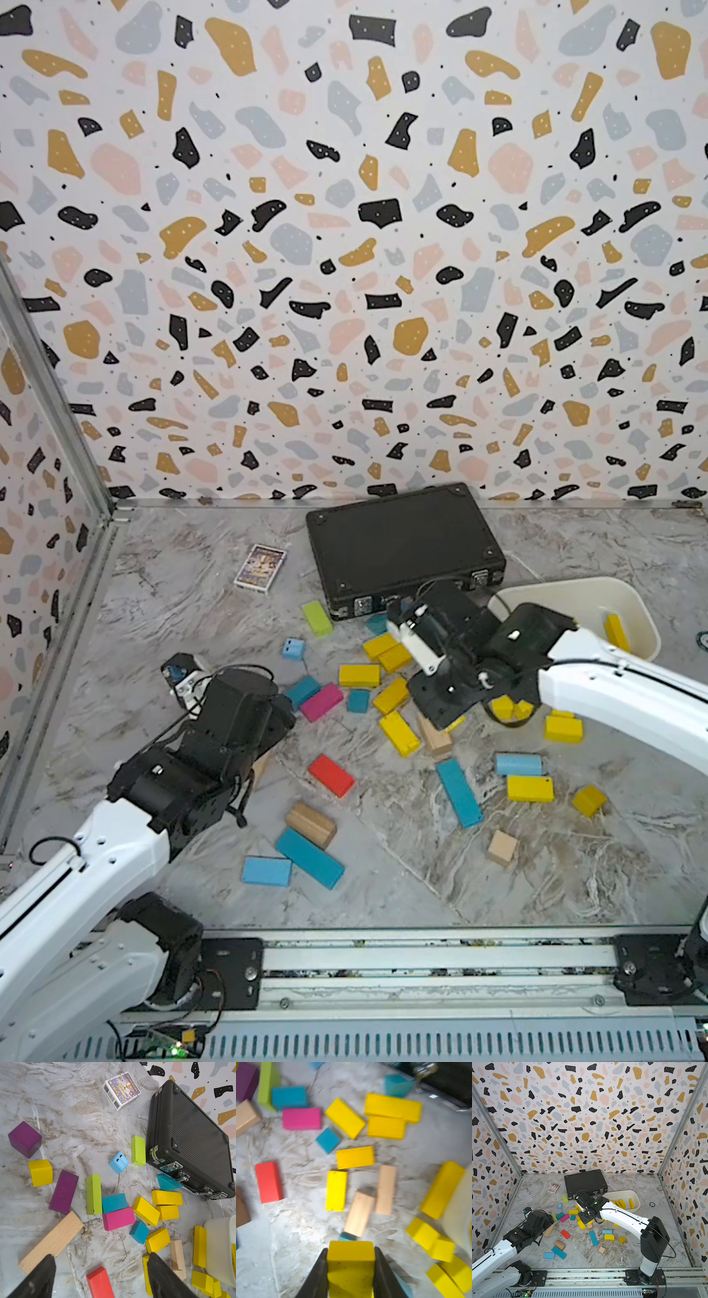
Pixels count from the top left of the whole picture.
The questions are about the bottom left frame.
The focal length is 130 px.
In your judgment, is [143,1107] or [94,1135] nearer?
[94,1135]

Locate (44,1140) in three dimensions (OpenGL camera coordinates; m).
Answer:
(-0.121, 0.060, -0.204)

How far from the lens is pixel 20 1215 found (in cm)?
16.4

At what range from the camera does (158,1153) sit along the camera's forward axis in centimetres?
29.3

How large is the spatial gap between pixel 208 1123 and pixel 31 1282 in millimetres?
512

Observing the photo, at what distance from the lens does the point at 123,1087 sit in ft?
1.033

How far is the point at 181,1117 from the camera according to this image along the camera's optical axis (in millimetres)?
340

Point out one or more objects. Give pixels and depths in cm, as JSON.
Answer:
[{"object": "long tan bar", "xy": [54, 1241], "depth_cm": 16.8}, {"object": "red block", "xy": [99, 1283], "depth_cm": 19.0}]

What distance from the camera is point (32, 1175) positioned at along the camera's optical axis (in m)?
0.172

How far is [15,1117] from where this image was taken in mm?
187

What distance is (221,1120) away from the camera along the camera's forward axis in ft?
1.654

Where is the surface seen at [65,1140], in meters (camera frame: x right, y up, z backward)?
(-0.094, 0.065, -0.226)

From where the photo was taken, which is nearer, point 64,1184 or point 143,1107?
point 64,1184

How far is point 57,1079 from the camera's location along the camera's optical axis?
24.4 cm

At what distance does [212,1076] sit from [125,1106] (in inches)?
11.34

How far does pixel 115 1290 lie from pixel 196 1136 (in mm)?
367

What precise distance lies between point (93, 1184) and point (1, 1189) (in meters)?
0.125

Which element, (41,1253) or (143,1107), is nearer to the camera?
(41,1253)
